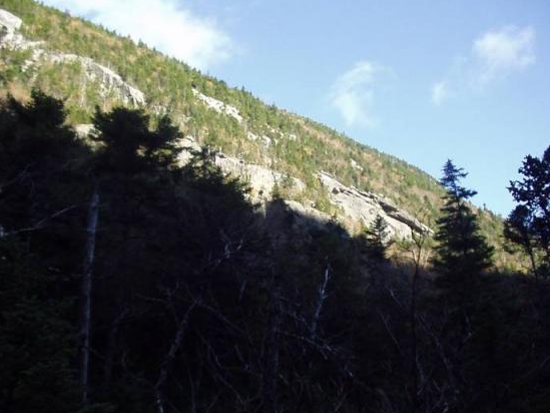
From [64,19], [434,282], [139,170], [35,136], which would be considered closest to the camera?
[35,136]

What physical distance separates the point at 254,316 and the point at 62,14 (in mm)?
78356

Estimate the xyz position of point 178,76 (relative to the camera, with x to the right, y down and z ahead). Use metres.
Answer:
(-17.05, -22.96, 75.67)

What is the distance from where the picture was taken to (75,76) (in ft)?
177

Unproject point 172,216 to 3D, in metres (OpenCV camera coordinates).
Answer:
(-4.09, 0.38, 17.02)

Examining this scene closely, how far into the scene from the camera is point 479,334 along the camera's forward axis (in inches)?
412

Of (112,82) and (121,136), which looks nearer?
(121,136)

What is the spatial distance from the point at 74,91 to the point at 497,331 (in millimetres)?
52300

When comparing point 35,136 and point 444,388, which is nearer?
point 444,388

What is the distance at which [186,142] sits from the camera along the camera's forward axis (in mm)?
54323

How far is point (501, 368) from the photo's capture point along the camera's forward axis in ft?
21.5

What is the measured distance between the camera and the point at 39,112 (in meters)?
15.8

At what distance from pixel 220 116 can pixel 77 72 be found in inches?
980

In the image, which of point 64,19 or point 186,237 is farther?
point 64,19

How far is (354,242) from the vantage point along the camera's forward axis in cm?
3892

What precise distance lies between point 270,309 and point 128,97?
61684 mm

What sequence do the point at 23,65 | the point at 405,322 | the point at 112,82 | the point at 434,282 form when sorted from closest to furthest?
the point at 405,322 < the point at 434,282 < the point at 23,65 < the point at 112,82

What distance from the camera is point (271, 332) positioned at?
8.36 feet

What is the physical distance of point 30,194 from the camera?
11.3 meters

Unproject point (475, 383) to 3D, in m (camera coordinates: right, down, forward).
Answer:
(1.73, 1.53, 3.71)

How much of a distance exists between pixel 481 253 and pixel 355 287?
6916 millimetres

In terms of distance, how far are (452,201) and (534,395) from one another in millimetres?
19359

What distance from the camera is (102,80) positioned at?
57.3 meters
